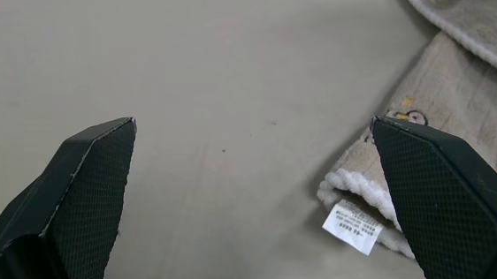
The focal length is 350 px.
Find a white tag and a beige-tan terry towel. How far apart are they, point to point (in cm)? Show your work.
White tag: pixel (348, 222), depth ≈ 17.9 cm
Beige-tan terry towel: pixel (453, 93), depth ≈ 24.0 cm
Offset across the image ≈ 11.8 cm
Depth offset = 24.0 − 17.9 = 6.1 cm
Total distance = √(offset across the image² + depth offset²) = √(11.8² + 6.1²) = 13.3 cm
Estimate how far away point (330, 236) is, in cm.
18.2
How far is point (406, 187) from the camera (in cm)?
8.4
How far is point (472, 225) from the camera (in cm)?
6.2
